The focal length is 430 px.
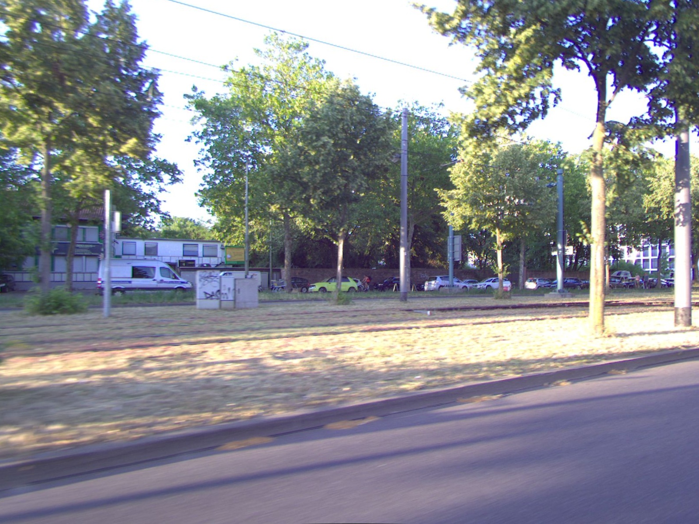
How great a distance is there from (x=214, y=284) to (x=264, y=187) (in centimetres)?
1309

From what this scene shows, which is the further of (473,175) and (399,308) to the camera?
(473,175)

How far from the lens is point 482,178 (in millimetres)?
23524

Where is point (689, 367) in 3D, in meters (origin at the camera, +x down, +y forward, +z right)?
(1.56, 6.54, 5.25)

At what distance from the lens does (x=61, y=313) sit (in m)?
12.8

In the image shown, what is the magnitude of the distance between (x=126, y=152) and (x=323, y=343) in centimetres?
990

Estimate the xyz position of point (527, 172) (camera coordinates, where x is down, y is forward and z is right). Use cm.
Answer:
(-437, 2171, 905)

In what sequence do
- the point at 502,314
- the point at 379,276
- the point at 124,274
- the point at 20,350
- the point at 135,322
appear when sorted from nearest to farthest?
1. the point at 20,350
2. the point at 135,322
3. the point at 502,314
4. the point at 124,274
5. the point at 379,276

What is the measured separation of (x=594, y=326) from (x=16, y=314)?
14.8m

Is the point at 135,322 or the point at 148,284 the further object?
the point at 148,284

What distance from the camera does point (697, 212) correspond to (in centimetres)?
3156

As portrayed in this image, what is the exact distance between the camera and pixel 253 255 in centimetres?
6415

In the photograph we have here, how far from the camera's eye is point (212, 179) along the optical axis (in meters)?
33.9

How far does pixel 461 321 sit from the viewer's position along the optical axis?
1130 cm

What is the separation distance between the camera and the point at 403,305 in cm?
1640

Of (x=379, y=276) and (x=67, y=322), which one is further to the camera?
(x=379, y=276)

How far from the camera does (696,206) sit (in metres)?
31.9

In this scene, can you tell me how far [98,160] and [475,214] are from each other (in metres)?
17.7

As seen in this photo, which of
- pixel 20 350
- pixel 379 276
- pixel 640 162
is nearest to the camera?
pixel 20 350

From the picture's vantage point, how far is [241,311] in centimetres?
1387

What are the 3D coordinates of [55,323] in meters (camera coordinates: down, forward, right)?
(1.44, 10.51, -7.11)

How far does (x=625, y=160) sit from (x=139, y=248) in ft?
242

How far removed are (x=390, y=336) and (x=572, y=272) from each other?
6437 centimetres
